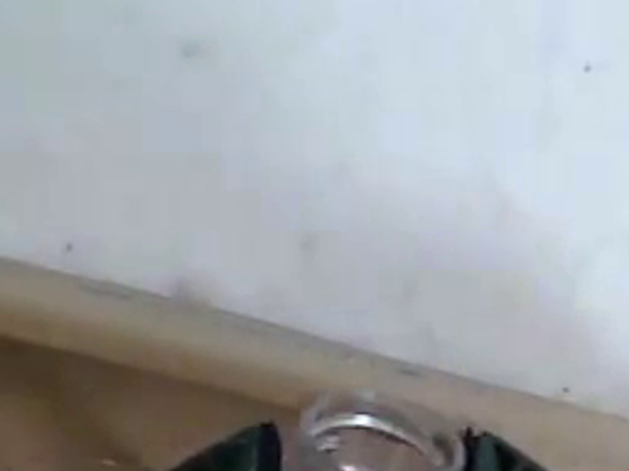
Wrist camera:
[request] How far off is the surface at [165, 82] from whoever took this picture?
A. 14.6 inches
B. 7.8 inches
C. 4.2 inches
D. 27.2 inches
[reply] B
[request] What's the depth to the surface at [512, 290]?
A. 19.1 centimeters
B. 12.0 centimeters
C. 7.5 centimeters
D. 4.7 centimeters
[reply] A
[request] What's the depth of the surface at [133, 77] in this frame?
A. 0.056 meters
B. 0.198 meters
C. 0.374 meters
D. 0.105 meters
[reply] B
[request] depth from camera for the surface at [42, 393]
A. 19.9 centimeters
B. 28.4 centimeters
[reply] A
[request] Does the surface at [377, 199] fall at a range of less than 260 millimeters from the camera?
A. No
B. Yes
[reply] B
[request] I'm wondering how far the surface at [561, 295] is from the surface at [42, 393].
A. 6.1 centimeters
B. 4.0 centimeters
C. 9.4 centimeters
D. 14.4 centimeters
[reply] C
